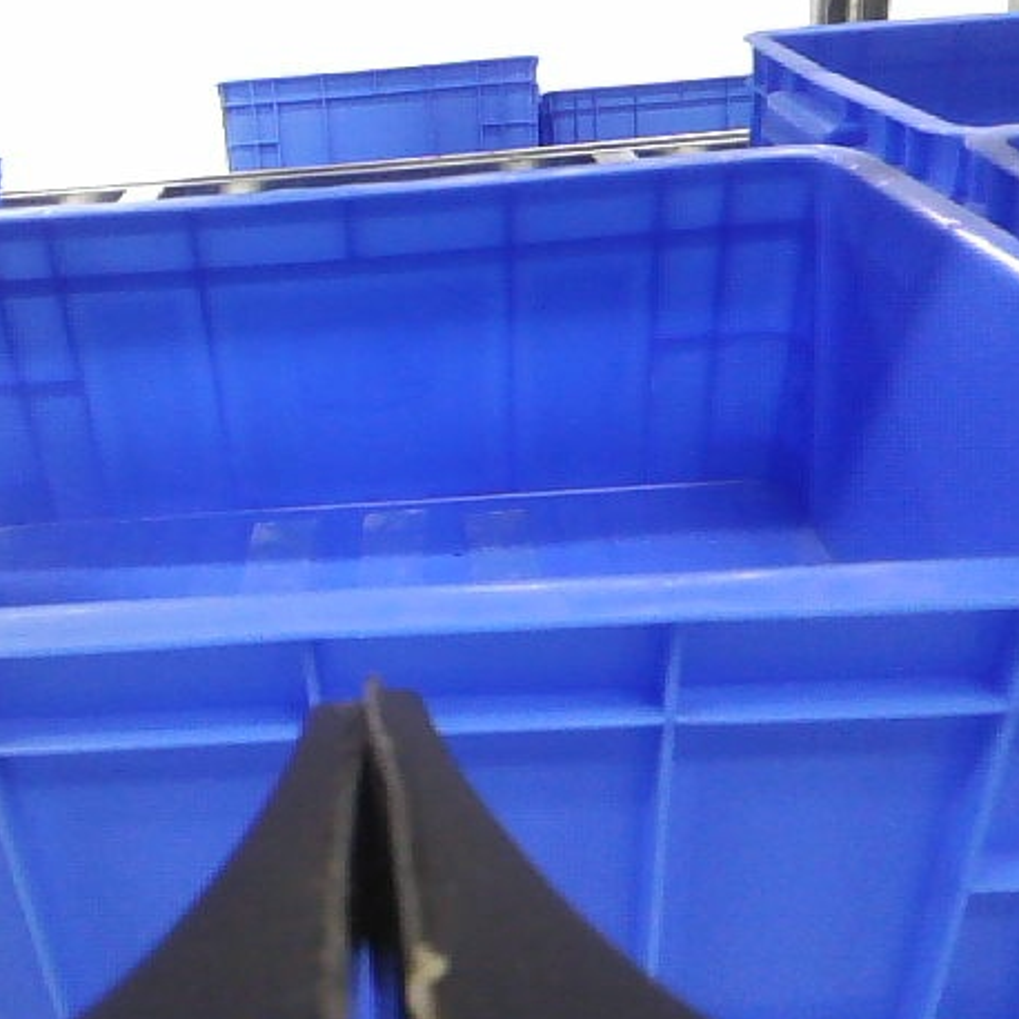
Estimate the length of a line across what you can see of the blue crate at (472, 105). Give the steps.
Actual size ≈ 39.5 cm
Edges: (226, 127), (537, 101)
Size in pixels = √((537 - 226)² + (127 - 101)²) = 312 px
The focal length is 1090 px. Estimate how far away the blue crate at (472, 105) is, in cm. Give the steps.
Distance from the camera = focal length · actual size / size in pixels = 1090 · 39.5 / 312 = 138.0 cm
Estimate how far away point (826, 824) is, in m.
0.219
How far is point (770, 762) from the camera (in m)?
0.211
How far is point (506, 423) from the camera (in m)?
0.513
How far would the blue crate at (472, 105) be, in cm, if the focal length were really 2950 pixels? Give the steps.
Distance from the camera = focal length · actual size / size in pixels = 2950 · 39.5 / 312 = 373.5 cm
